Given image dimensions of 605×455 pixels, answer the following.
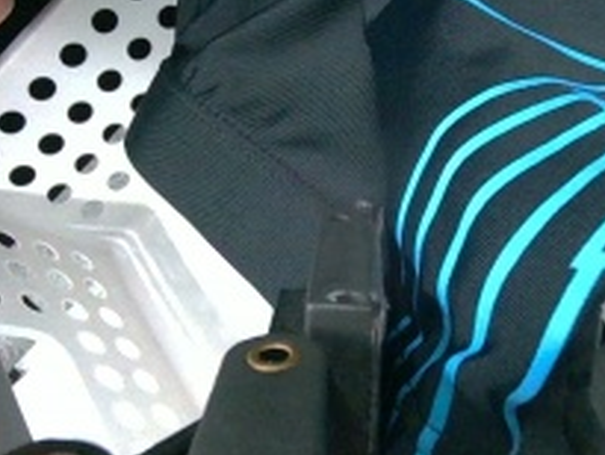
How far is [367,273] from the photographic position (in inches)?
3.28

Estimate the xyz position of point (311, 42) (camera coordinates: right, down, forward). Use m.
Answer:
(0.002, -0.043, 0.150)

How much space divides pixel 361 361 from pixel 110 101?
0.574 ft

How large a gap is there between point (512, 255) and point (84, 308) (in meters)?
0.17

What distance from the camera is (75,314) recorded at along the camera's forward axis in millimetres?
216

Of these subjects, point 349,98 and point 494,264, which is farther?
point 349,98

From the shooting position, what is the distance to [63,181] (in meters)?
0.24

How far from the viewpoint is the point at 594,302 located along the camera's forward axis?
0.249 feet

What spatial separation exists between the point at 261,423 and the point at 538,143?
0.188ft

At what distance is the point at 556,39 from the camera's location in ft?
0.38

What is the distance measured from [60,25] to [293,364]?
169mm

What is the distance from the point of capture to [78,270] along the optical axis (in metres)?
0.24

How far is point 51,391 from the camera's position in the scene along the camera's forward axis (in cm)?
26.4

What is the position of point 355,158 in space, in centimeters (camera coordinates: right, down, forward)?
(1.1, -1.4, 13.3)

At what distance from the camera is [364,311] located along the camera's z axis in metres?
0.08

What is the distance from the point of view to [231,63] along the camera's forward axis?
0.16m

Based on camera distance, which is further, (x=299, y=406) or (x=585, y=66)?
(x=585, y=66)

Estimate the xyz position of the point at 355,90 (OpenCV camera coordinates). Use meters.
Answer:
(0.012, -0.029, 0.136)

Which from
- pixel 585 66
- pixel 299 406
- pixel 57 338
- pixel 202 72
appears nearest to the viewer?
pixel 299 406

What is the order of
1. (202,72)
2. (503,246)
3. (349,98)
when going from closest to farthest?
1. (503,246)
2. (349,98)
3. (202,72)

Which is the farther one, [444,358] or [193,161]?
[193,161]

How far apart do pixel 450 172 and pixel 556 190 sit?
0.055 ft

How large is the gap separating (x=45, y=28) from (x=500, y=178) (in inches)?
6.39
